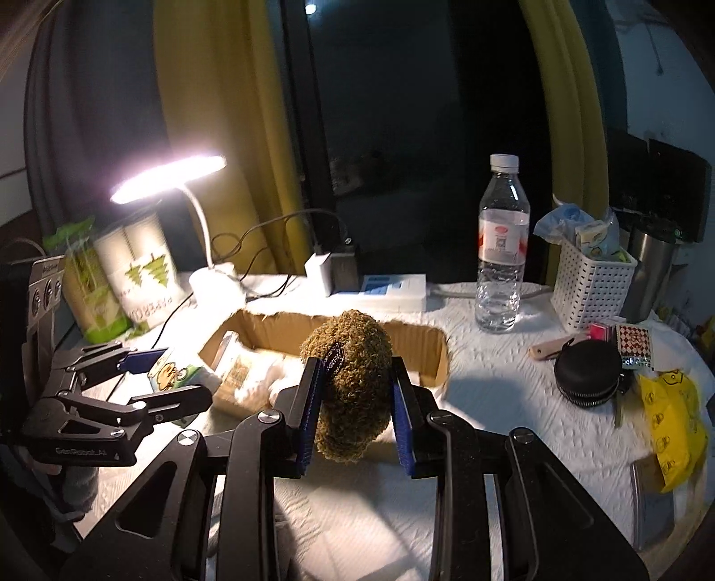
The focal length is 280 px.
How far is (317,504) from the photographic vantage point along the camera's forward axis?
182mm

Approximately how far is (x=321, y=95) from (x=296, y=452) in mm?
816

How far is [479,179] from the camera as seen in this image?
2.427 feet

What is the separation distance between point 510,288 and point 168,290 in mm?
555

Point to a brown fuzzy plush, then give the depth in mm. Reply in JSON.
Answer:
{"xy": [352, 384], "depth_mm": 107}

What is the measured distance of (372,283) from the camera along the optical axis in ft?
1.434

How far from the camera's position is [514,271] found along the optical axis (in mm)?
280

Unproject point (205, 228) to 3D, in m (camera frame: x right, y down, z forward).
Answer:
(-0.253, -0.108, 0.411)

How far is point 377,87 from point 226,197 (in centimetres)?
51.4

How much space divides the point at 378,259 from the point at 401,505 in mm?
774

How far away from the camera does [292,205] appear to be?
1.934ft

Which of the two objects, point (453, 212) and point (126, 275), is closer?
point (126, 275)

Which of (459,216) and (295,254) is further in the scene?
(459,216)

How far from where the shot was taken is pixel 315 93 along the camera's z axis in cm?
60.7

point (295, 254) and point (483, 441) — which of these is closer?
point (483, 441)

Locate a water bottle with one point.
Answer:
(502,264)

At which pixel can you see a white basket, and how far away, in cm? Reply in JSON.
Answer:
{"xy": [589, 286], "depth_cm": 25.2}

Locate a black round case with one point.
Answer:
(589, 375)

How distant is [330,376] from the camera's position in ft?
0.372

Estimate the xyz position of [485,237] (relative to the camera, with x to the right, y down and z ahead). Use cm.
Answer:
(14.9, -6.1, 28.1)

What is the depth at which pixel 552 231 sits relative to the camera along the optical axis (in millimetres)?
348
